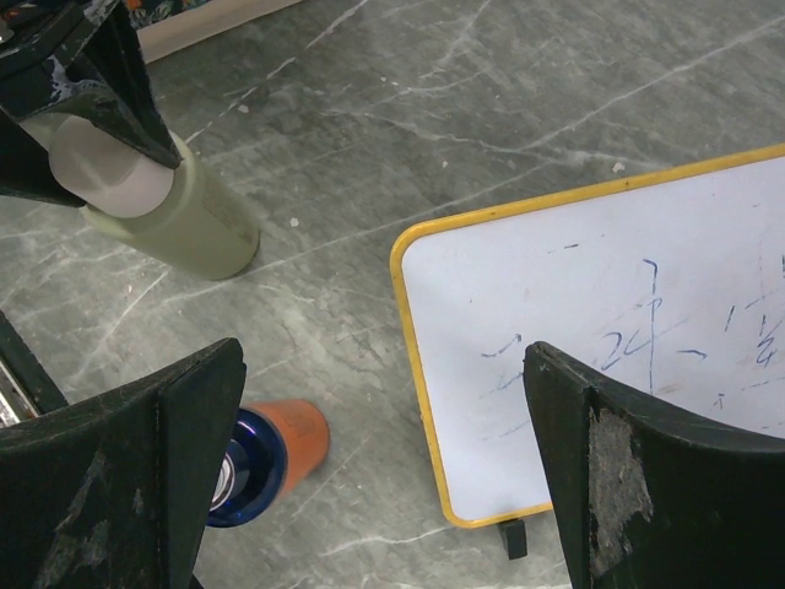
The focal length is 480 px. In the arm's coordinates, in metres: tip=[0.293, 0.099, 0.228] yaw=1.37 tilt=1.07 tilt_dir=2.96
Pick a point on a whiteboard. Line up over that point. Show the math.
Whiteboard: pixel (653, 281)
Spot straight below the gripper: (407, 366)
Error right in the image: about 0.137 m
Error up in the image: about 0.044 m
Image right, in the arm's axes = (cos(yaw), sin(yaw)) = (cos(1.37), sin(1.37)) = (0.199, 0.980)
Image up, in the arm's axes = (-sin(yaw), cos(yaw)) = (-0.980, 0.199)
Move = error right * image right + error up * image up = 0.137 * (0.199, 0.980) + 0.044 * (-0.980, 0.199) = (-0.016, 0.143) m
Goal = tip + move = (0.293, 0.099) + (-0.016, 0.143) = (0.277, 0.242) m
Distance to move = sqrt((-0.016)^2 + 0.143^2) = 0.144 m
Lined up before the move (within 0.02 m)? 0.144 >= 0.02, so no
